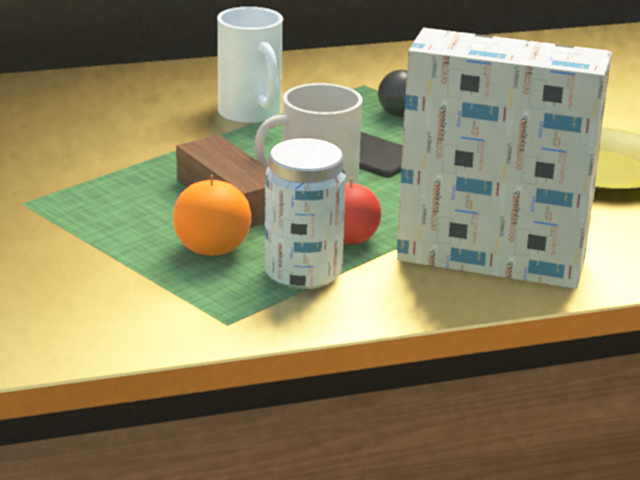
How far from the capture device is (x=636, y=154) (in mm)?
1645

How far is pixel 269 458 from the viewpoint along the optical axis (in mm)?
2195

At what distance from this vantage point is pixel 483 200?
4.519ft

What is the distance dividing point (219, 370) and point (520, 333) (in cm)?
27.5

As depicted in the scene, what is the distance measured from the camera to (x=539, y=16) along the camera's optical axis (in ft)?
7.006

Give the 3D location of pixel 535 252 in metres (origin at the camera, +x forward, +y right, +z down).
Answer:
(1.387, 0.198, 0.011)

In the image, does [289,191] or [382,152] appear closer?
[289,191]

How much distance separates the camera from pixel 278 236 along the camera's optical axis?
135.5cm

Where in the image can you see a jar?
[304,213]

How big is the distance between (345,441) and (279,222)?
94.7 cm

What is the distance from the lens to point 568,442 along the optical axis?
225.2cm

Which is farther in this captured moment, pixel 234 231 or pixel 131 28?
pixel 131 28

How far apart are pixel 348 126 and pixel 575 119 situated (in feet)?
0.933

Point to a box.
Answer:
(500, 155)

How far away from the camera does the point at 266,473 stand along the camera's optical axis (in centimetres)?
216.3

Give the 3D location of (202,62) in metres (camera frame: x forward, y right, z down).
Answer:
(1.871, -0.146, -0.220)

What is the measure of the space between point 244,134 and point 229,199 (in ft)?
0.963

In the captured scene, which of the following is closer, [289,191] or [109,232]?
[289,191]

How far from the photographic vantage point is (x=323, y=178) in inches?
52.22
